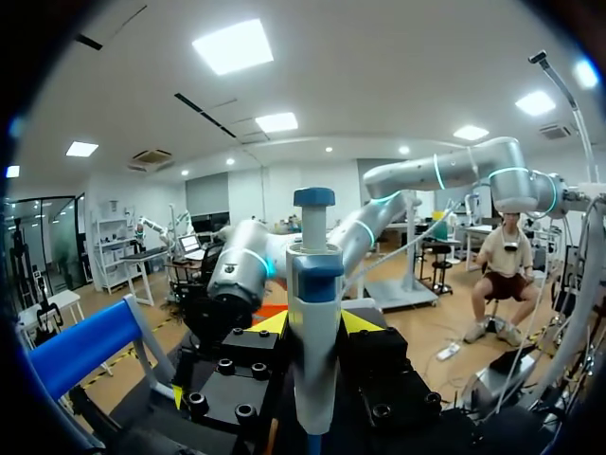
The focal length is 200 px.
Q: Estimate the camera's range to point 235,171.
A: 527 centimeters
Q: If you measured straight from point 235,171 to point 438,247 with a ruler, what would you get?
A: 531 centimeters
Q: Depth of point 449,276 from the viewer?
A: 280 centimeters
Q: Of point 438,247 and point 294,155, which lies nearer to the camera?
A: point 438,247
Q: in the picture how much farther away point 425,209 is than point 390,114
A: 263 centimeters
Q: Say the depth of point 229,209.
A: 540 centimeters
